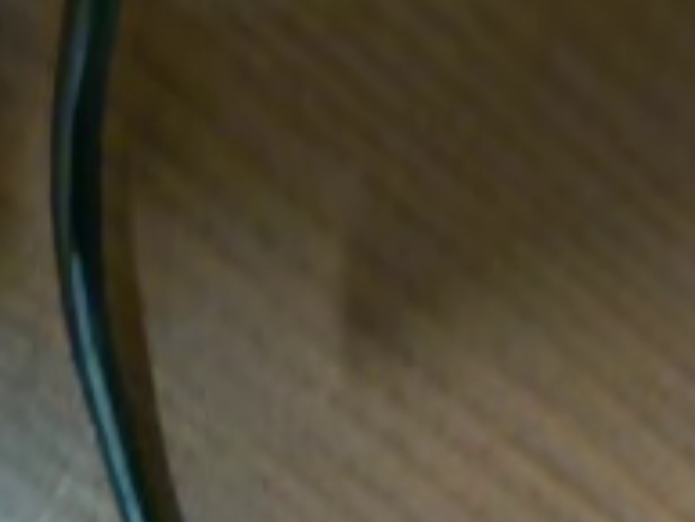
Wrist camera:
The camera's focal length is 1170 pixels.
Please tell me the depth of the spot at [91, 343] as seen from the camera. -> The spot at [91, 343] is at a depth of 121 millimetres.
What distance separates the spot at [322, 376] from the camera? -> From where the picture was taken, the spot at [322, 376] is about 131 millimetres away.
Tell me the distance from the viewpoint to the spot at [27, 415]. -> The camera sees the spot at [27, 415] at a depth of 122 millimetres.
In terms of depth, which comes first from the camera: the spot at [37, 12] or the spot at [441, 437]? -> For the spot at [37, 12] versus the spot at [441, 437], closer to the camera is the spot at [37, 12].
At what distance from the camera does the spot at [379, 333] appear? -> The spot at [379, 333] has a depth from the camera of 131 millimetres.
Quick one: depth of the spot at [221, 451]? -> Seen from the camera, the spot at [221, 451] lies at a depth of 129 millimetres.
